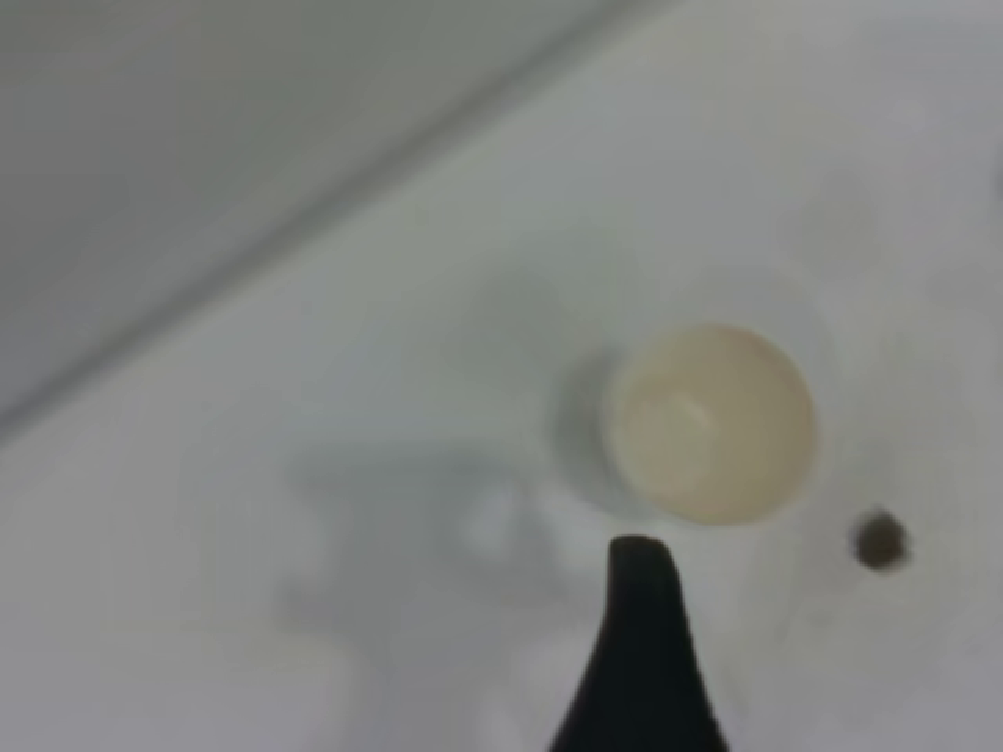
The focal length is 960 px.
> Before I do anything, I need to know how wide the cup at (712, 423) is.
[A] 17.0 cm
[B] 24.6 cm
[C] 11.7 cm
[C]
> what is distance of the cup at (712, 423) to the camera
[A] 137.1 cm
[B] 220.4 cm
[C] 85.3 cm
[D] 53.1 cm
[D]
